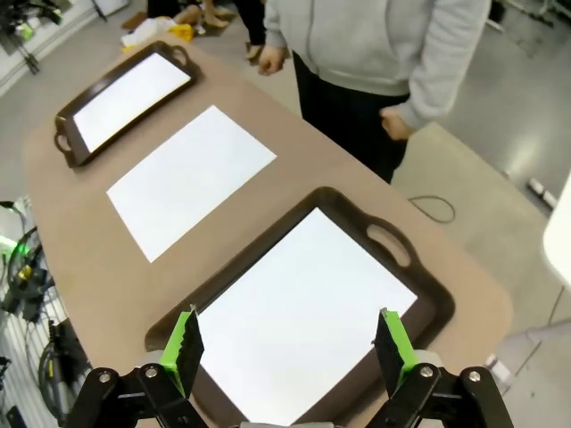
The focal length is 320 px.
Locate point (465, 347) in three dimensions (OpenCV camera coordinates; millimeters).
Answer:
(267, 187, 405)

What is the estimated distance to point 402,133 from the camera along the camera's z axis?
64.1cm

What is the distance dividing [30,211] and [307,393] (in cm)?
94.4

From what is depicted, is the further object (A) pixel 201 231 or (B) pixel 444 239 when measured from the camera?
(A) pixel 201 231

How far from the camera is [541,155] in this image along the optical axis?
1511 mm

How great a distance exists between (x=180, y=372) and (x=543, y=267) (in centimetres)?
178.8

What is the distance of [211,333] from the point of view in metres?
0.454

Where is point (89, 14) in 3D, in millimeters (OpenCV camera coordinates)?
(-2331, -2459, 2717)

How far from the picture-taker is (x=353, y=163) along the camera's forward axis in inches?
21.82

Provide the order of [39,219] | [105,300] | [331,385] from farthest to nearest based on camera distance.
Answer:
[39,219]
[105,300]
[331,385]

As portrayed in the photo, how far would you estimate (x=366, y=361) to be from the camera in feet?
1.354

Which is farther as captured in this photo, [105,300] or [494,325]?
[105,300]

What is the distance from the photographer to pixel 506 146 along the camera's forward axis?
1.561 m

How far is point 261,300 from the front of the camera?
0.467 meters

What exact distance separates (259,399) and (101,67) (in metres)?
2.998

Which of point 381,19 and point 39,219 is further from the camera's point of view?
point 39,219

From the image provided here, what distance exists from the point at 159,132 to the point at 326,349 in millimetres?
548

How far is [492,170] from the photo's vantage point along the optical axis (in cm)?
149.9

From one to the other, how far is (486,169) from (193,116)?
60.93 inches

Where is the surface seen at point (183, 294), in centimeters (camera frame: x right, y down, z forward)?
(-16.5, 11.6, 48.9)

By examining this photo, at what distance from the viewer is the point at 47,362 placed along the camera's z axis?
57.6cm

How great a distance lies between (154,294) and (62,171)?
432 mm

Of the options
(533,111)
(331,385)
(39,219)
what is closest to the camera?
(331,385)
